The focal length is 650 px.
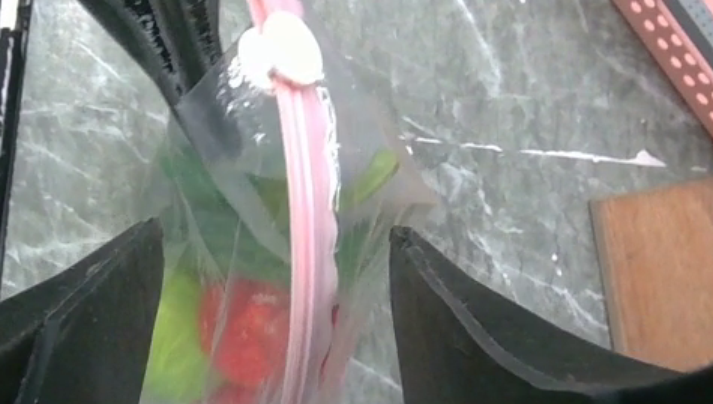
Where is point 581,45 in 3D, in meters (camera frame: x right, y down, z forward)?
(0.151, -0.106, 0.448)

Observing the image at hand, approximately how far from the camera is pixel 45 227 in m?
0.406

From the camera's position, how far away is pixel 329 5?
424mm

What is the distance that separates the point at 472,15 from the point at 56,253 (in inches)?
12.41

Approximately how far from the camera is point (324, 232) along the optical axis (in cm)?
13.3

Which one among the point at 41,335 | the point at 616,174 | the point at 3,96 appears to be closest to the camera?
the point at 41,335

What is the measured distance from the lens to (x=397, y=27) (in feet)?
1.412

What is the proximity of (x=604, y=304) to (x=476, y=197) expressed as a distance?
0.114 m

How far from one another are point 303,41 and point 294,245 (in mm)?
41

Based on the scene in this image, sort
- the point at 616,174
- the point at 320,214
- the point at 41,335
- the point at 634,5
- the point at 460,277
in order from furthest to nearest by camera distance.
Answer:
the point at 616,174 → the point at 634,5 → the point at 320,214 → the point at 460,277 → the point at 41,335

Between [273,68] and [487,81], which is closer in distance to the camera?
[273,68]

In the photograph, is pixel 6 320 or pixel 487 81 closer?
pixel 6 320

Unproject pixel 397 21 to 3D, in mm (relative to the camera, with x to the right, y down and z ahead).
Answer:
(26, -120, 430)

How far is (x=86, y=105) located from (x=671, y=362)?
1.377 feet

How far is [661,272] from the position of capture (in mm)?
451

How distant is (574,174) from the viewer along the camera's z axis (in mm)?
453

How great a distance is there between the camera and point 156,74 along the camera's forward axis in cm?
15.3

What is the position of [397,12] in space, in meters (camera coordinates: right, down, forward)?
(0.026, -0.126, 0.430)

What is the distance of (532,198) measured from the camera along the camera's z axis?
1.475 feet

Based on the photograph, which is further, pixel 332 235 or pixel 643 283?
pixel 643 283

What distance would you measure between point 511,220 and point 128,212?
9.96 inches

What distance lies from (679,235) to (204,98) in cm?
39.4

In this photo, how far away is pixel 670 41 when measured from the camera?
42.3 centimetres
